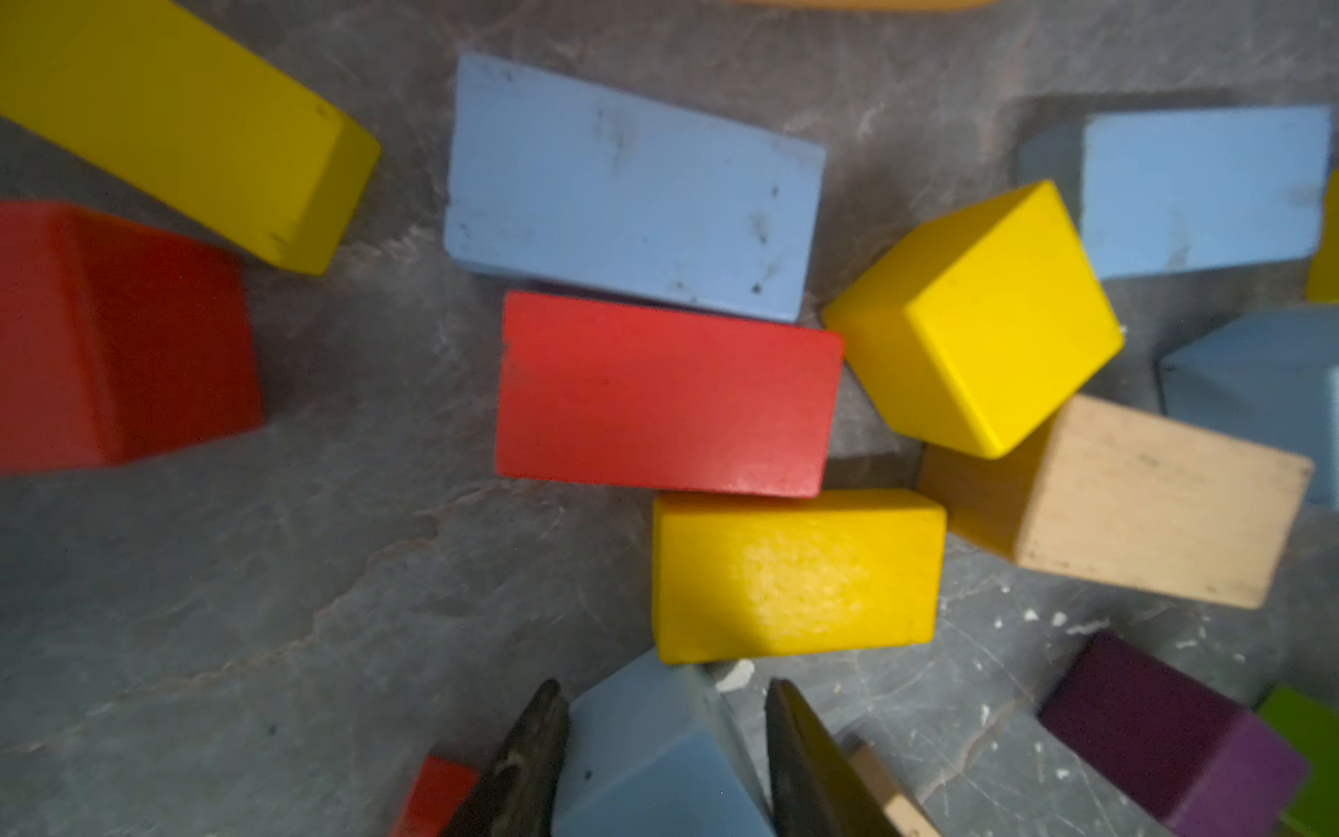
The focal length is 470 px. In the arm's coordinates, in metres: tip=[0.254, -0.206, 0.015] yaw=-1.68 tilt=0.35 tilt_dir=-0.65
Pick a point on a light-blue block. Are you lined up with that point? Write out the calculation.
Light-blue block: pixel (652, 754)
Going straight down, the gripper lands at: (666, 687)
Gap right in the picture ≈ -0.005 m
Gap up in the picture ≈ 0.003 m
Picture right, in the arm's axes = (cos(yaw), sin(yaw)) = (cos(-1.68), sin(-1.68)) = (-0.109, -0.994)
Picture up, in the arm's axes = (-sin(yaw), cos(yaw)) = (0.994, -0.109)
Move = gap right × picture right + gap up × picture up = -0.005 × (-0.109, -0.994) + 0.003 × (0.994, -0.109) = (0.004, 0.005) m
New position = tip + move = (0.254, -0.206) + (0.004, 0.005) = (0.258, -0.201) m
Distance to move = √(0.004² + 0.005²) = 0.006 m
Lined up (within 0.02 m)? 0.006 < 0.02, so yes
